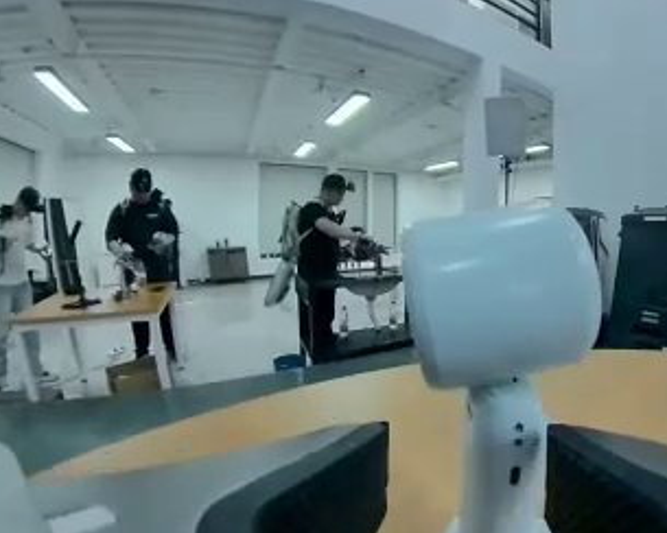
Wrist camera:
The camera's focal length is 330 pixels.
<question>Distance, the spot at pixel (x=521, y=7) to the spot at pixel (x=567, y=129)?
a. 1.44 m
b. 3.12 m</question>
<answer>a</answer>
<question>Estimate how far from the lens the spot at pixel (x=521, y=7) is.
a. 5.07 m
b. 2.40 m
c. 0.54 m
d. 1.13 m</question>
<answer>b</answer>
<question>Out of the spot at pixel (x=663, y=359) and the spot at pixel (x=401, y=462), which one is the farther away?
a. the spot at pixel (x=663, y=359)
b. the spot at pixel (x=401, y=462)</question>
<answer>a</answer>
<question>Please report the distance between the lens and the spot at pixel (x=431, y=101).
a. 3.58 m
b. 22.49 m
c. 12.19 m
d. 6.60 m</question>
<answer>a</answer>
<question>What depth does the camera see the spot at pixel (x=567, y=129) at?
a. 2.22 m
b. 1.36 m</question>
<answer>a</answer>
